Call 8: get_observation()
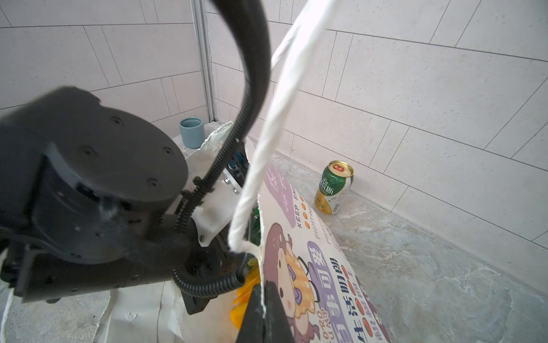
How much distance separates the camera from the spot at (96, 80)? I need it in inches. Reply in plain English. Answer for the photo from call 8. The depth is 20.7 in.
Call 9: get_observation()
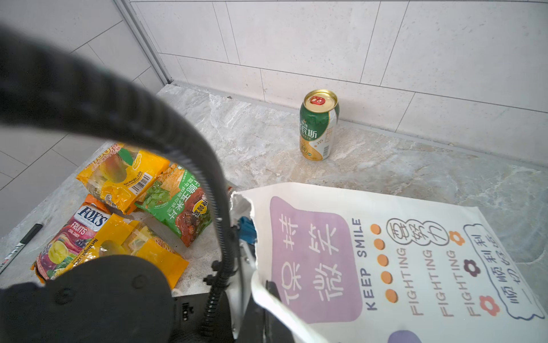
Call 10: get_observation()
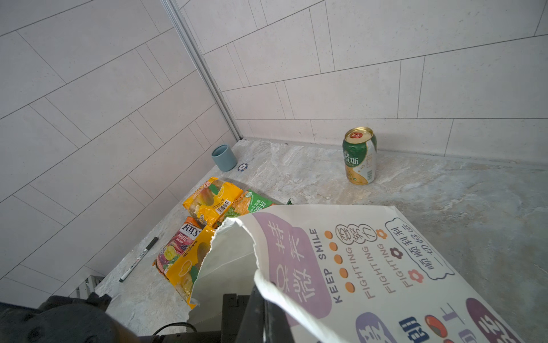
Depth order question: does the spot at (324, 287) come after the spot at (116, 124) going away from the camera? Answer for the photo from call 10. No
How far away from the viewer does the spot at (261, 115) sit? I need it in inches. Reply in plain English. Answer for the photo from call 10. Roughly 29.5 in from the viewpoint.
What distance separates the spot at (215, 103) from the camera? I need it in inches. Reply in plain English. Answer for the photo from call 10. Around 32.2 in.
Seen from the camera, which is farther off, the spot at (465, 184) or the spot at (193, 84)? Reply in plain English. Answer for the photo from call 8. The spot at (193, 84) is farther.
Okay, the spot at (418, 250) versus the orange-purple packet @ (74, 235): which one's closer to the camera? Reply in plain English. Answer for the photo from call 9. The spot at (418, 250) is nearer.
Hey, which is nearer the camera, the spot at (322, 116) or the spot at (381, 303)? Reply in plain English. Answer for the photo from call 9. the spot at (381, 303)
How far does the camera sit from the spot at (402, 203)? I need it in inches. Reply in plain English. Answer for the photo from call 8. Somewhere near 19.4 in.
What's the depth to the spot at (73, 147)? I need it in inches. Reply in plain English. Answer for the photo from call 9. Estimated at 21.5 in.
